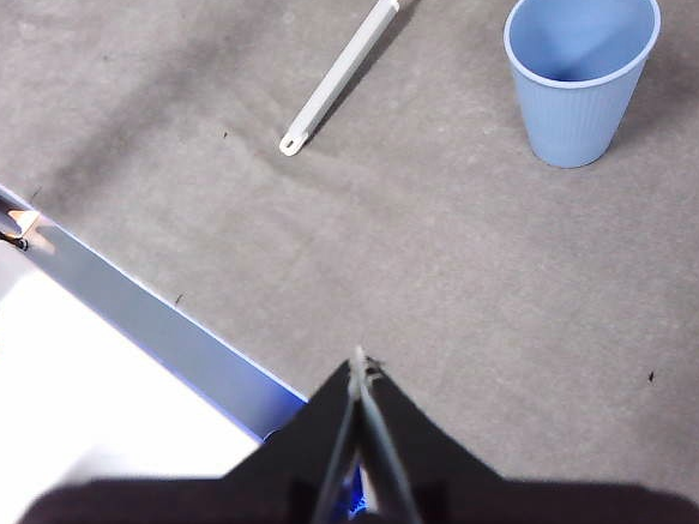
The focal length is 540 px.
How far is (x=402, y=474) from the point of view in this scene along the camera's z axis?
0.081m

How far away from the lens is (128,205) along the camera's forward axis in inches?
19.77

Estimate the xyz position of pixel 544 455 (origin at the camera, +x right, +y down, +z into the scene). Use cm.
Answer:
(11.9, 11.8, 32.8)

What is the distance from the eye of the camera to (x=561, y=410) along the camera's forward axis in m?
0.335

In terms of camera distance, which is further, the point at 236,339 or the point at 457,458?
the point at 236,339

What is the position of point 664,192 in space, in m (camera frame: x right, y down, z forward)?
(0.214, -0.047, 0.366)

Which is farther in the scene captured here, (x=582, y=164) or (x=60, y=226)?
(x=60, y=226)

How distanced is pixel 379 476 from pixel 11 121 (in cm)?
65.2

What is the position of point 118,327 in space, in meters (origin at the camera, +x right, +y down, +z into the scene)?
(-0.194, 0.056, 0.459)

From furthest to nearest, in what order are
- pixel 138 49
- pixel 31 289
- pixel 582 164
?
pixel 138 49
pixel 31 289
pixel 582 164

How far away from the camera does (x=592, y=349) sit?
0.342 meters

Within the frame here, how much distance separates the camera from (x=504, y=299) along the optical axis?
37.0 centimetres

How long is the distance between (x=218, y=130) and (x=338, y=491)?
45.4 cm

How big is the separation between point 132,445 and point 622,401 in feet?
1.138

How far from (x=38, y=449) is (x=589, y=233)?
0.451 metres

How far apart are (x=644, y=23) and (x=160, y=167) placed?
402 millimetres

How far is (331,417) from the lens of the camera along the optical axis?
0.323 ft

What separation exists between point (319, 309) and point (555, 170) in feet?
0.663

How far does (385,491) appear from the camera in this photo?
0.092 metres

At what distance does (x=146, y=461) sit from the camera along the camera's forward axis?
406 mm

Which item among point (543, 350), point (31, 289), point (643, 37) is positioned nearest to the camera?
point (643, 37)

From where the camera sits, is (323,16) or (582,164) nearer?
(582,164)

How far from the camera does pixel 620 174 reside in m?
0.379
